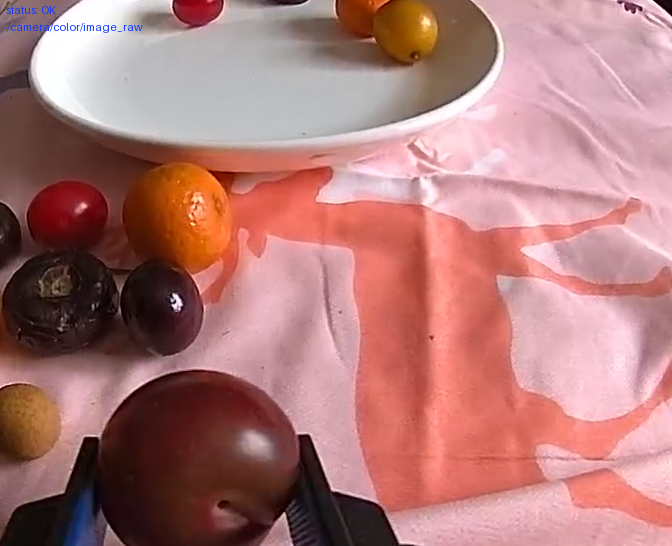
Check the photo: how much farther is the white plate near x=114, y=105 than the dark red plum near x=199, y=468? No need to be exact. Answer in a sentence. The range offset of the white plate near x=114, y=105 beyond the dark red plum near x=199, y=468 is 186 millimeters.
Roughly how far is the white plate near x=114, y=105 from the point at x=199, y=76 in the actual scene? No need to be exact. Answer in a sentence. Measured in 3D, the distance from the white plate near x=114, y=105 to the point at x=199, y=76 is 51 millimeters.
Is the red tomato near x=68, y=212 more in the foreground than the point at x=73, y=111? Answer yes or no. yes
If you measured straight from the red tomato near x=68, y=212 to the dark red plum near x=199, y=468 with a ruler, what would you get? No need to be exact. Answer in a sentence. The straight-line distance between the red tomato near x=68, y=212 and the dark red plum near x=199, y=468 is 149 millimeters.
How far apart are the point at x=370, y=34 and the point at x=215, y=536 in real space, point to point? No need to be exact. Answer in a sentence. The distance from the point at x=370, y=34 to the point at x=215, y=536 is 306 millimeters.
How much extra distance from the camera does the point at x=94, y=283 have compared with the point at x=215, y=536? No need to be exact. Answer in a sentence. With the point at x=215, y=536 set to zero depth, the point at x=94, y=283 sits at 90 millimeters.
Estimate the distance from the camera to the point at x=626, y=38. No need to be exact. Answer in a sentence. Looking through the camera, the point at x=626, y=38 is about 367 millimeters away.
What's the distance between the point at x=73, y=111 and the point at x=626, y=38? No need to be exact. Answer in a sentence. The point at x=626, y=38 lies at a distance from the point at x=73, y=111 of about 373 millimeters.
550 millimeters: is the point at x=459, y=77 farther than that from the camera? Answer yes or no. no
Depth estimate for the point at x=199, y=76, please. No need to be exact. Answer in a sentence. From where the picture was taken, the point at x=199, y=76 is about 304 millimeters away.
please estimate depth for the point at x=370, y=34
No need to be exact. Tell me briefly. The point at x=370, y=34 is at a depth of 330 millimeters.
